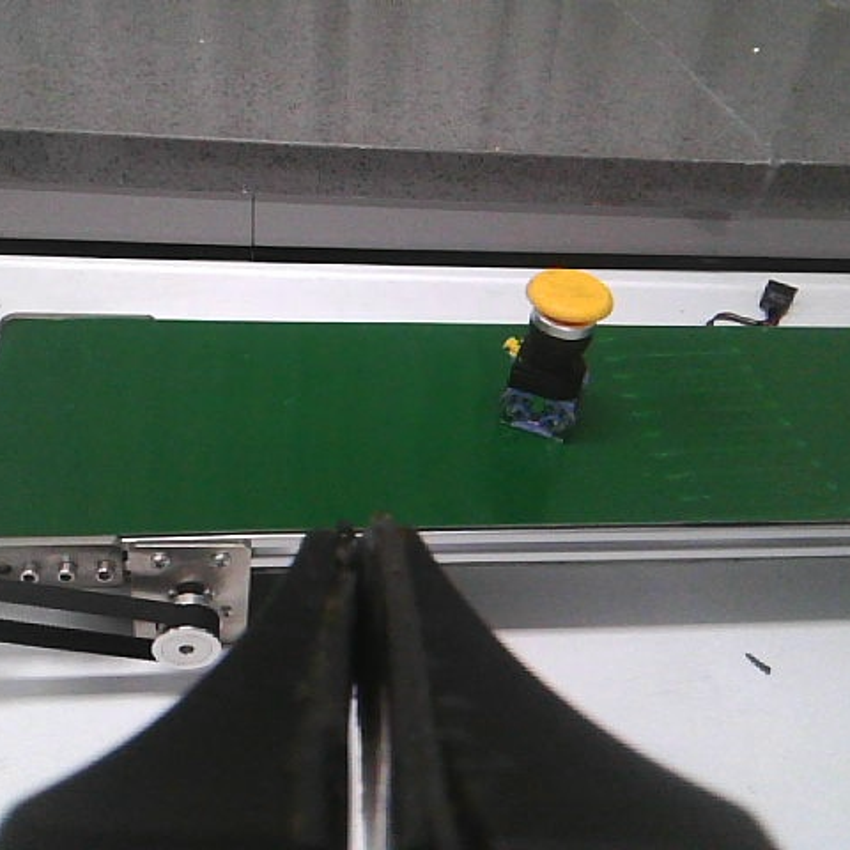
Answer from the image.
* **lens-to-yellow button located at (x=567, y=296) distance:** 39.8cm
* **the green conveyor belt located at (x=115, y=425) depth along approach from the fingertips:** 27.6cm
* **L/R of the green conveyor belt located at (x=115, y=425) w.r.t. gripper:** Left
